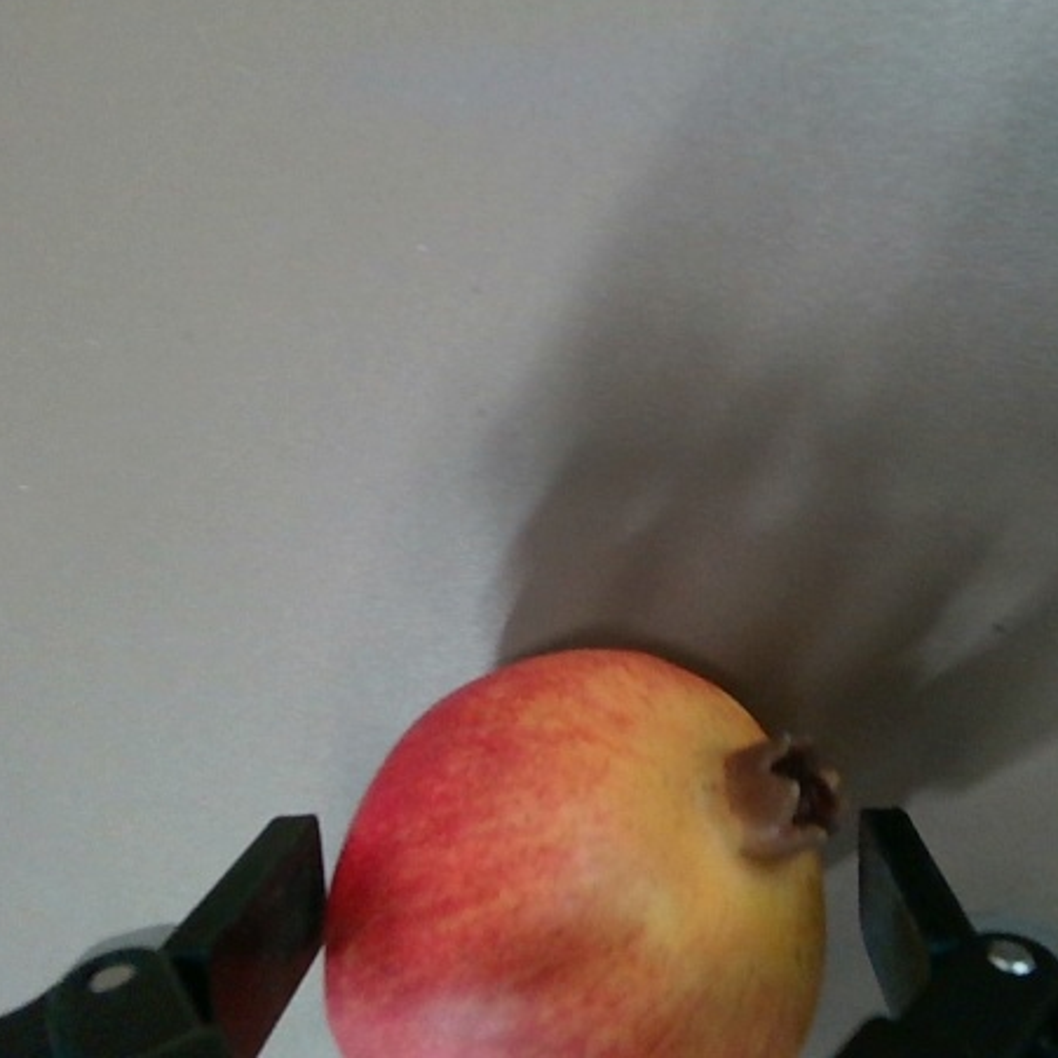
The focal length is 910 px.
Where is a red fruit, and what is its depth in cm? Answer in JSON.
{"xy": [578, 876], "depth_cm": 11.9}
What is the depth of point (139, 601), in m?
0.203
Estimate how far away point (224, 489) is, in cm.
18.8
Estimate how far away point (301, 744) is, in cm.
20.2
